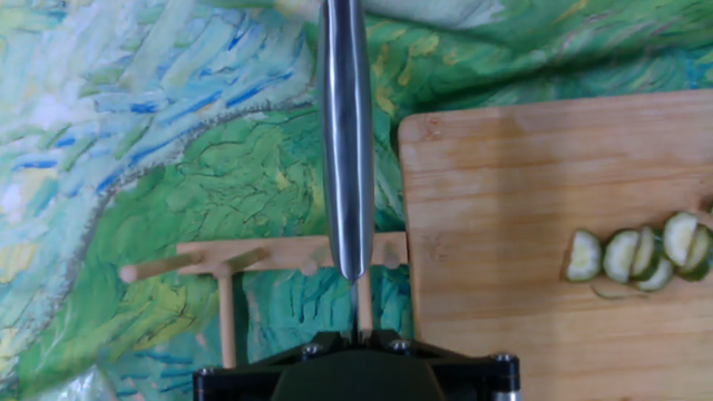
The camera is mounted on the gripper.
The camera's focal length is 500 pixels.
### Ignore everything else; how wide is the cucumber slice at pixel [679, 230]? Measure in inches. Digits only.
0.7

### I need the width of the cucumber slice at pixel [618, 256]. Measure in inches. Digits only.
0.7

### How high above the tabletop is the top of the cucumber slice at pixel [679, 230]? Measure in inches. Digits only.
1.1

